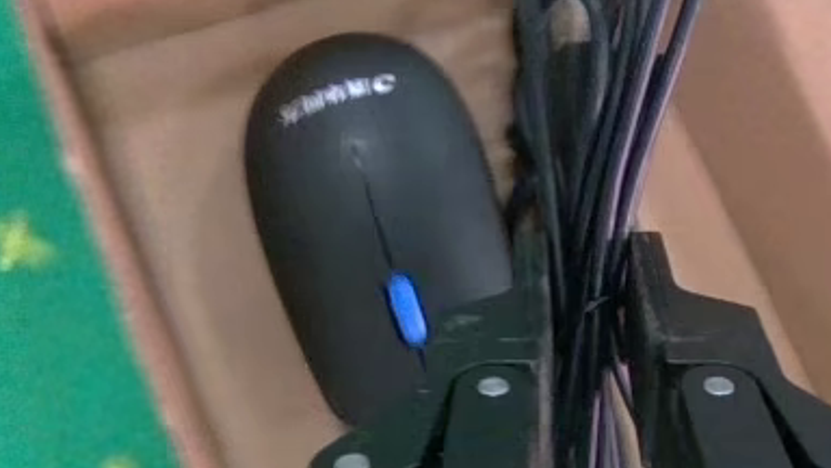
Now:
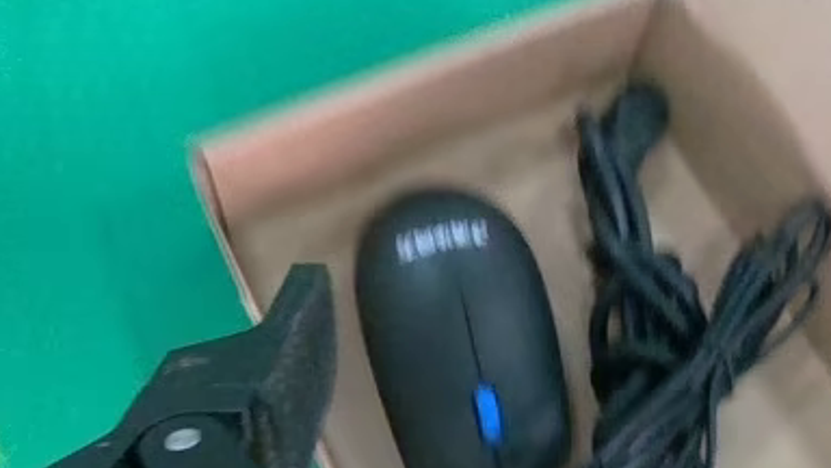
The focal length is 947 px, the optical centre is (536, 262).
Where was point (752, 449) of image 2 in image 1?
hidden
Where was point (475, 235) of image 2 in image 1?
[376, 100]
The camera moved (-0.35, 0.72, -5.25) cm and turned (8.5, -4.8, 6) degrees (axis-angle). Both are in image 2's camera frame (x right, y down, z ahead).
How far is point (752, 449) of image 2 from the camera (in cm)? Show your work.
Match in image 1: hidden, so can't triangulate
Depth ~ 33.1 cm
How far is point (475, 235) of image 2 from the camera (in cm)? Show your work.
Match in image 1: (376, 100)
Lens distortion: small
With the camera's turn undone = (376, 100) rotated by (-8.5, 4.8, -6) degrees = (450, 256)
Disparity in x = 450 - 475 = -25 px
Pixels from centre = 450 - 536 = -86 px
Depth = (focal length * move right - pixels from centre * move ahead) / disparity = (947 * (-0.35) - (-86) * (-5.25)) / (-25) = (-331.45 - 451.5) / (-25) = -782.95 / (-25) = 31.3 cm
